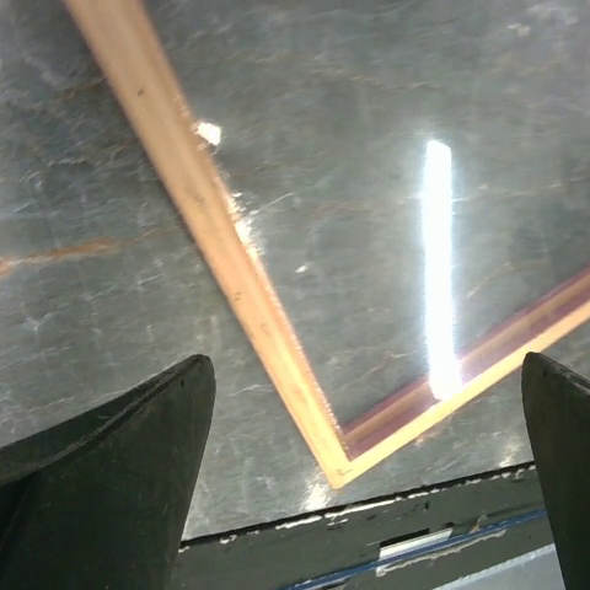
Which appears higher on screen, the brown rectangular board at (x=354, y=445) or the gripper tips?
The gripper tips are higher in the photo.
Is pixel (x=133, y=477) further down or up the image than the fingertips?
Pixel (x=133, y=477) is further down in the image.
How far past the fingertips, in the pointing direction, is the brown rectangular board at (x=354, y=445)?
About 0.045 metres, forward only.
